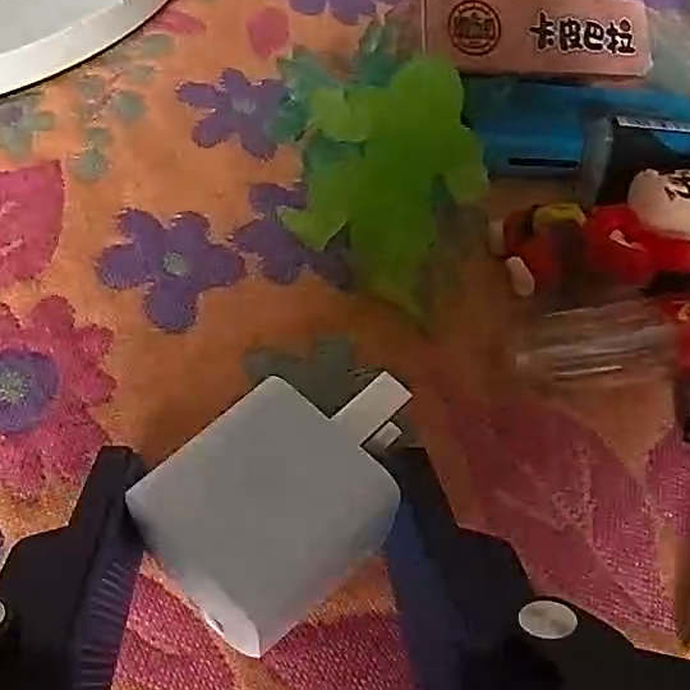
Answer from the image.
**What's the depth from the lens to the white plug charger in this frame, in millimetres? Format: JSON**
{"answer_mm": 102}

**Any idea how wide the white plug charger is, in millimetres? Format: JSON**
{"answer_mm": 28}

